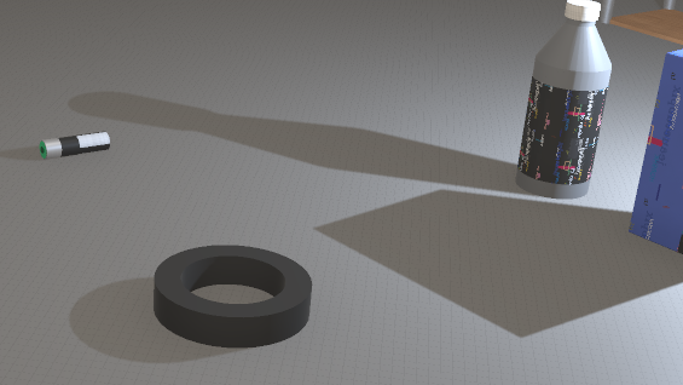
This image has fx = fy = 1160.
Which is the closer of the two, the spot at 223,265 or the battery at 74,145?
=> spot at 223,265
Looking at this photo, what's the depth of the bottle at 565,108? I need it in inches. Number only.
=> 41.9
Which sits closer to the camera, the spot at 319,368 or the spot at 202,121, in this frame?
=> spot at 319,368
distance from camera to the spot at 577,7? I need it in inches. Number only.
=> 41.4
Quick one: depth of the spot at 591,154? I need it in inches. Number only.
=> 43.1
